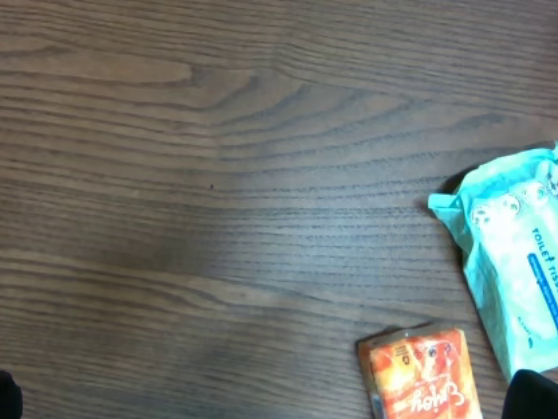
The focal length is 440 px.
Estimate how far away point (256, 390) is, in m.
0.25
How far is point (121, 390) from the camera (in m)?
0.25
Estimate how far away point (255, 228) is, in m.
0.25
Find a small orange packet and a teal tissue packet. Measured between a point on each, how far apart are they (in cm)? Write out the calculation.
Small orange packet: pixel (427, 402), depth ≈ 22.0 cm
Teal tissue packet: pixel (539, 262), depth ≈ 22.6 cm
Gap across the image ≈ 9.4 cm
Depth gap = 22.6 - 22.0 = 0.6 cm
Straight-line distance = sqrt(gap across the image^2 + depth gap^2) = sqrt(9.4^2 + 0.6^2) = 9.4 cm
